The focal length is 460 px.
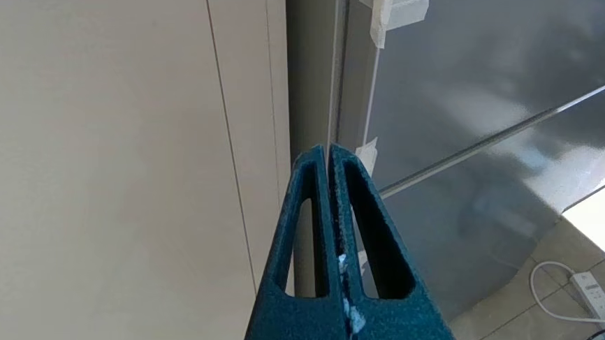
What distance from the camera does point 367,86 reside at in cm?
37.1

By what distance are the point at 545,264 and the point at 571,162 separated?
2.131ft

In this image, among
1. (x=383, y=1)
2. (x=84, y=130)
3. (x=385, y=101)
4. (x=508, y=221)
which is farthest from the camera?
(x=508, y=221)

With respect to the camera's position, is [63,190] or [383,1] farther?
[63,190]

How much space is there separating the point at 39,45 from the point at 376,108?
25.5cm

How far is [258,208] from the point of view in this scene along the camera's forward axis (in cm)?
54.8

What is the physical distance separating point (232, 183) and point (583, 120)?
1.713ft

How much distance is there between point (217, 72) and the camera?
0.381m

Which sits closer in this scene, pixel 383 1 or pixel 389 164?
pixel 383 1

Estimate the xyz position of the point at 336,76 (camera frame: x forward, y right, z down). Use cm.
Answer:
(39.5, 2.9, -8.1)

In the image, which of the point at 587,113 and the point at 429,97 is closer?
the point at 429,97

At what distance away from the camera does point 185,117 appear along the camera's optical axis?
15.55 inches

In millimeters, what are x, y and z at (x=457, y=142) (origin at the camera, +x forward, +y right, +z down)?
(511, 171, -31)

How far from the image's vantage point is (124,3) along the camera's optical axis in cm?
30.4

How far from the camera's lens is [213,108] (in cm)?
40.4

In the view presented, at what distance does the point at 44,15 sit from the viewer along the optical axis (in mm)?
282

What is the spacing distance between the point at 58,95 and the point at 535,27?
1.363 ft

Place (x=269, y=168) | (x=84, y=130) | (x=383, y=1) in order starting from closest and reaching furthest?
(x=383, y=1) → (x=84, y=130) → (x=269, y=168)

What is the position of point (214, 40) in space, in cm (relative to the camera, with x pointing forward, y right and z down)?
(36.0, -6.9, -10.3)

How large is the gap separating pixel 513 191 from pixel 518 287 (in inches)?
26.71

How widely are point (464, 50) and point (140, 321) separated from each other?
48.6cm

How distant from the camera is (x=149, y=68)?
0.346 meters

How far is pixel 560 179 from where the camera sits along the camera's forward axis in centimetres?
82.1
